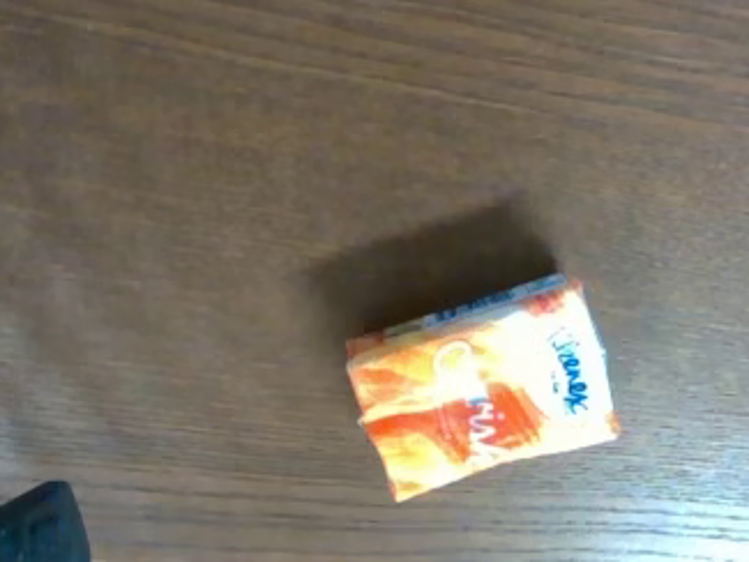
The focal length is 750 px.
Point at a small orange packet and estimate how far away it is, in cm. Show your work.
Location: (480, 378)
Opposite edges: (360, 422), (601, 351)
Apparent size = √((601 - 360)² + (422 - 351)²) = 251 px
Actual size ≈ 7.6 cm
Depth = focal length × actual size / apparent size = 750 × 7.6 / 251 = 22.7 cm
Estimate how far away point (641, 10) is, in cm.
23.6
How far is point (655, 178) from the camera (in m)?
0.247
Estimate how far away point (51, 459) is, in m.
0.256
